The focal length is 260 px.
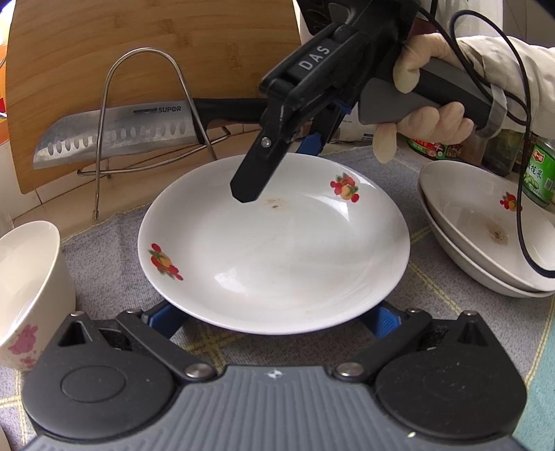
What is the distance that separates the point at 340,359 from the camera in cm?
12.6

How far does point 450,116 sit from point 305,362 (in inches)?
7.06

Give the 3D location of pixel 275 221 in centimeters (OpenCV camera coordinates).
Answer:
(0.0, -0.8, 20.0)

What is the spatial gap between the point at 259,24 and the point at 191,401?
341 mm

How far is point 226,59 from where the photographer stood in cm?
23.4

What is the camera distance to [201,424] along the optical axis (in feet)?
0.14

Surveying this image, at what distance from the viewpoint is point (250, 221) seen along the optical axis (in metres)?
0.20

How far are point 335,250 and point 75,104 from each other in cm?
27.1

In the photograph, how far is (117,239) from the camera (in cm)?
19.5

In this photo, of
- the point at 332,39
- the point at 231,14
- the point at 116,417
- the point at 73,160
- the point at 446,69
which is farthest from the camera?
the point at 231,14

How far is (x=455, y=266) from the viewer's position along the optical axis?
173 mm

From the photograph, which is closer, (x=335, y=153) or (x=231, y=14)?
(x=231, y=14)

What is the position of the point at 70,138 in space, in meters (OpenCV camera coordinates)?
(-0.192, -0.088, 0.175)

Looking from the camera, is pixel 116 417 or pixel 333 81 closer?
pixel 116 417

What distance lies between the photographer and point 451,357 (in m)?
0.06

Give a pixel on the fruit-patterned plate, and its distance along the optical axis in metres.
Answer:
(274, 243), 0.183 metres

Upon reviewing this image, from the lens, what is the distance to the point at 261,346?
0.437 ft

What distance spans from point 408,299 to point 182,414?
15.5cm
